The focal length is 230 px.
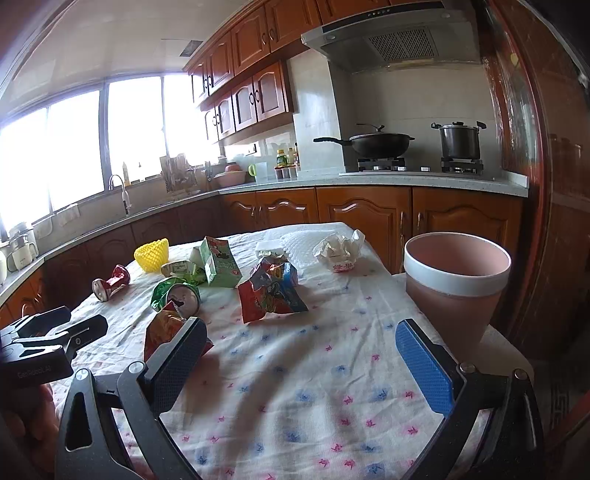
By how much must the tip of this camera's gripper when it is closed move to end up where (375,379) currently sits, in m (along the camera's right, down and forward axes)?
(0.063, 0.070, 0.034)

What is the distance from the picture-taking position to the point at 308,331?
0.231 metres

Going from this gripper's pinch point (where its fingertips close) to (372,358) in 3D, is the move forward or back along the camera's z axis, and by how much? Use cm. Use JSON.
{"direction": "forward", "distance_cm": 5.6}

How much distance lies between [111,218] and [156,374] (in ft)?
6.476

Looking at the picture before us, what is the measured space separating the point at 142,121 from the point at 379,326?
2497 millimetres

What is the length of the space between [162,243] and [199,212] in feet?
3.767

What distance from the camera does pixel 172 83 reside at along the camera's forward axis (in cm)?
163.4

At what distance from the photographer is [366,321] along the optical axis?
23.8 centimetres

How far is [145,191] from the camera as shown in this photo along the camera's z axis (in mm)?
1530

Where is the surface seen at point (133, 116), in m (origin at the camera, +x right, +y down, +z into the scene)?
(-1.612, -1.321, 1.454)

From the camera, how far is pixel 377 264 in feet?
1.189

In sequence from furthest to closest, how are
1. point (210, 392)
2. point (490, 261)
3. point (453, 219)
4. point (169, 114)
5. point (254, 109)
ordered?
point (169, 114), point (254, 109), point (453, 219), point (490, 261), point (210, 392)

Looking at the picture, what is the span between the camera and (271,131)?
1.785 meters

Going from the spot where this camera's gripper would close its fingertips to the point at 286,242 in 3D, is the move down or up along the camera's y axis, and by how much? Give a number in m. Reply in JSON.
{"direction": "up", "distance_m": 0.057}

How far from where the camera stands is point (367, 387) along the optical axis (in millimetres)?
158

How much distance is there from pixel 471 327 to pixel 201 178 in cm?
210.3

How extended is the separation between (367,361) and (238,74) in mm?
1862

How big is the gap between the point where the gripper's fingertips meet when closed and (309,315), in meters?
0.142

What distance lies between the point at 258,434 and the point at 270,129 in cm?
201.1

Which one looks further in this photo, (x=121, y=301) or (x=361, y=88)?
(x=361, y=88)

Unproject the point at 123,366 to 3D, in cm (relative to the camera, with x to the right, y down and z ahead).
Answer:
(-21.6, 13.8, 18.9)

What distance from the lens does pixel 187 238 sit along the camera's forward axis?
1.498m

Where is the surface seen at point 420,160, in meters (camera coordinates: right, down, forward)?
(0.715, -0.550, 1.125)

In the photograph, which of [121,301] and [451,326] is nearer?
[451,326]

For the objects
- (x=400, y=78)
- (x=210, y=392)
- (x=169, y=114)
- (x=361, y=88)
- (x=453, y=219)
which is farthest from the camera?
(x=169, y=114)

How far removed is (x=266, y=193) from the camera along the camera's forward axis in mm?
1290

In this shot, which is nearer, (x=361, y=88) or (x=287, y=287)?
(x=287, y=287)
